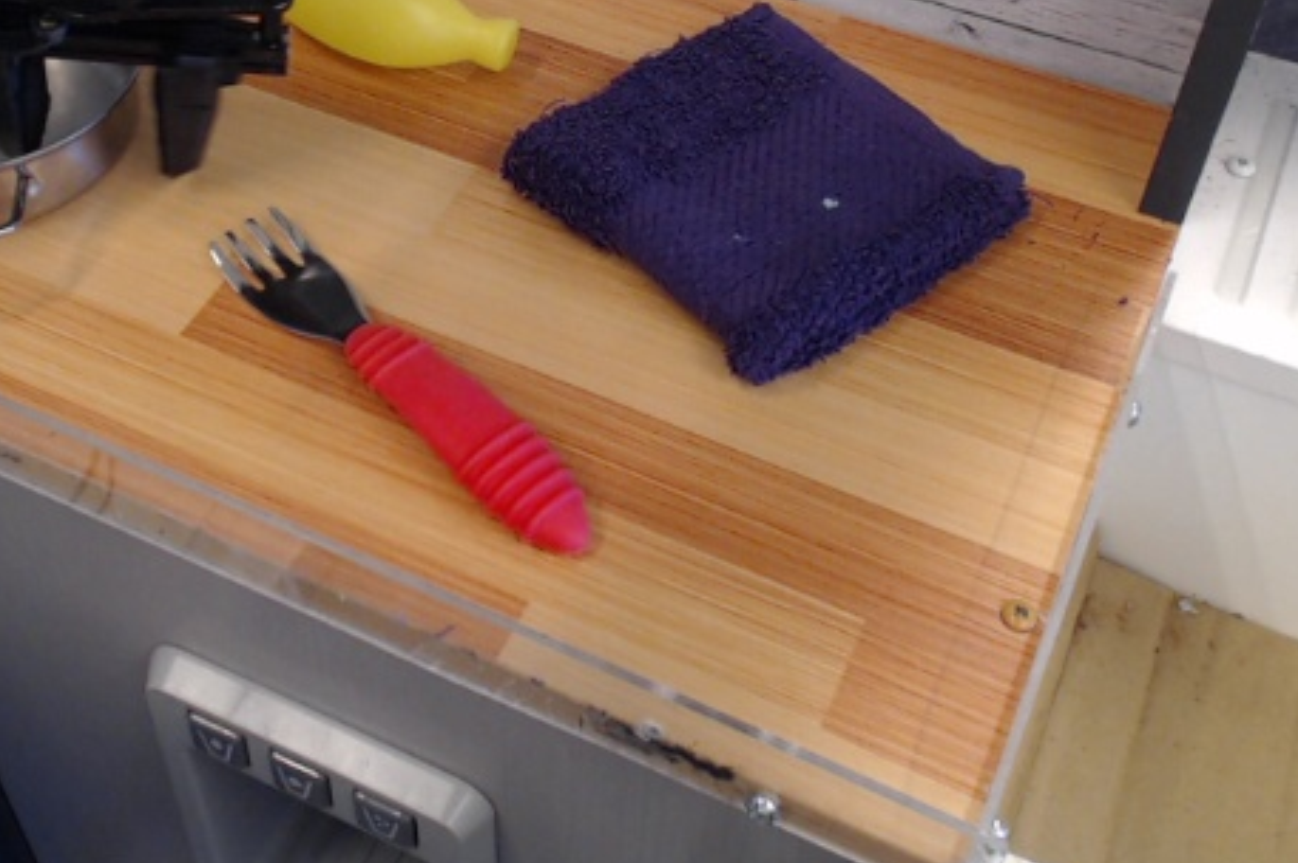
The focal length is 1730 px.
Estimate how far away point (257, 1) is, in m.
0.443
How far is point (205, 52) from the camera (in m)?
0.449
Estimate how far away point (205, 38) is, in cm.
45.1
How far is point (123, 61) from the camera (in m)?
0.459
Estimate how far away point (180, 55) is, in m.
0.448
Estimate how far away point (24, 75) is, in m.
0.470
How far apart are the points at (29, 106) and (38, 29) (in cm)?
3.7
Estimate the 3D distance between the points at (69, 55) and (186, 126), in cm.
3.6
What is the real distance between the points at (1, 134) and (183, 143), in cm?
4.9
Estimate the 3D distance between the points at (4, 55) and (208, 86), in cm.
5.2
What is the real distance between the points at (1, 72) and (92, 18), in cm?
3.3
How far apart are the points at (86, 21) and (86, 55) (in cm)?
2.5
